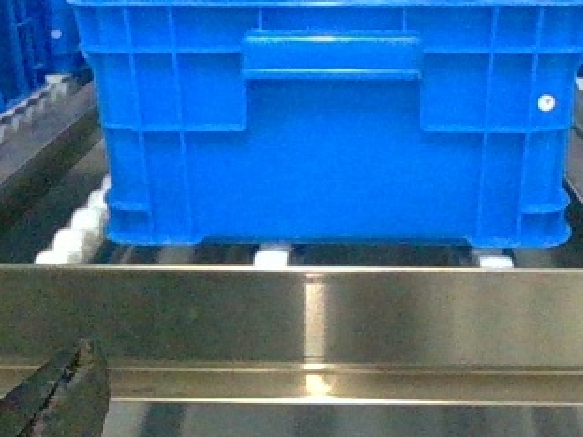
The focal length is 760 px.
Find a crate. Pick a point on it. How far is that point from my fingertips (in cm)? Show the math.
Where the fingertips would meet: pixel (405, 383), depth ≈ 10.1 cm
Crate: pixel (336, 85), depth ≈ 46.1 cm
Ahead = object depth - fingertip depth = 46.1 - 10.1 = 36.0 cm
Right of the fingertips ≈ -1.0 cm
Down from the fingertips ≈ -10.1 cm
Straight-line distance = √(ahead² + right² + down²) = √(36.0² + (-1.0)² + (-10.1)²) = 37.4 cm
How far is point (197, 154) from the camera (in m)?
0.486
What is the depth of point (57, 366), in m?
0.097
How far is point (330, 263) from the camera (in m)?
0.526
